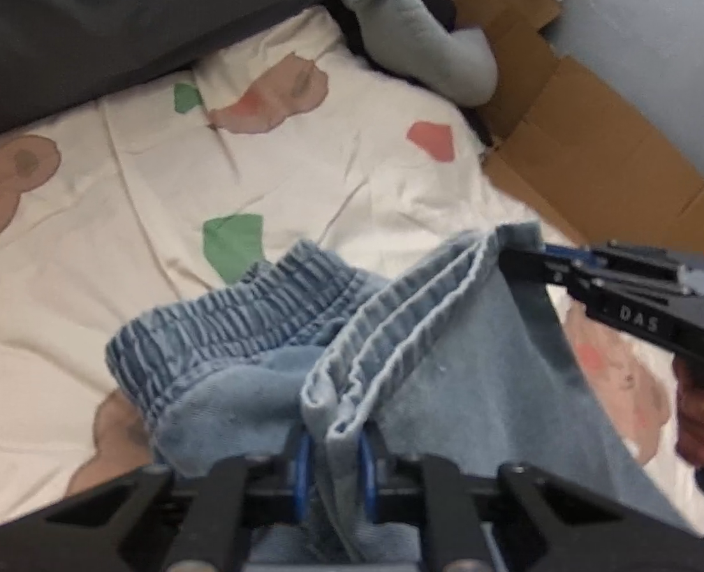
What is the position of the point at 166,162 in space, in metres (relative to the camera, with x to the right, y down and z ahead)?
(-0.155, -0.106, 0.366)

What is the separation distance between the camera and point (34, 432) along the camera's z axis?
0.674 feet

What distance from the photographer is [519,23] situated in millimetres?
625

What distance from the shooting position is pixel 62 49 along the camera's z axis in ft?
1.021

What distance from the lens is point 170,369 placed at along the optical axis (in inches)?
7.38

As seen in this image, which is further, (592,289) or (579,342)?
(579,342)

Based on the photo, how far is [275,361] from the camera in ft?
0.720

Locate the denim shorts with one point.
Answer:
[400,359]

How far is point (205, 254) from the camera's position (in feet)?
1.054

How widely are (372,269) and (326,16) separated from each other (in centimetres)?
36.9

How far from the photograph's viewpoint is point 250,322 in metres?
0.232

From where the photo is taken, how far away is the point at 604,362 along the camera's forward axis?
0.466 metres

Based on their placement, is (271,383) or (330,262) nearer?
(271,383)

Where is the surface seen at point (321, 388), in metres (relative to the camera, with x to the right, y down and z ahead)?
(-0.009, 0.032, 0.144)

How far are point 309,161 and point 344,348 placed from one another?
311 millimetres

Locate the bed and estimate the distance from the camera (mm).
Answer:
(81,231), 296 mm

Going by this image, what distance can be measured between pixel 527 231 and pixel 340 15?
0.454m

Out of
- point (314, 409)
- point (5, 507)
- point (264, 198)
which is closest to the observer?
point (314, 409)

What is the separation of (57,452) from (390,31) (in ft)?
1.722
